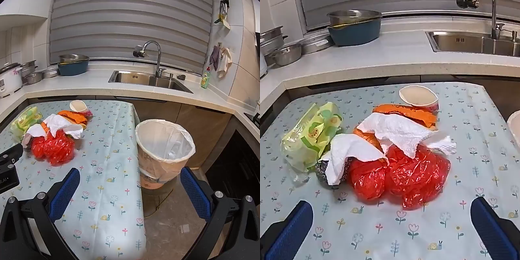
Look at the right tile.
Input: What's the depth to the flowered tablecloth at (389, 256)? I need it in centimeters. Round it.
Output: 25 cm.
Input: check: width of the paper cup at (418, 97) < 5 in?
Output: Yes.
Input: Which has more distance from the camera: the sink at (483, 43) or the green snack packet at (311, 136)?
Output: The sink.
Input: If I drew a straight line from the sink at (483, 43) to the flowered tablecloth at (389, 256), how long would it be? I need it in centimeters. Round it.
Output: 111 cm.
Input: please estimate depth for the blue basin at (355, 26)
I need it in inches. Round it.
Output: 31 in.
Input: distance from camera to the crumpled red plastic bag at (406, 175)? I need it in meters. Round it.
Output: 0.28 m.
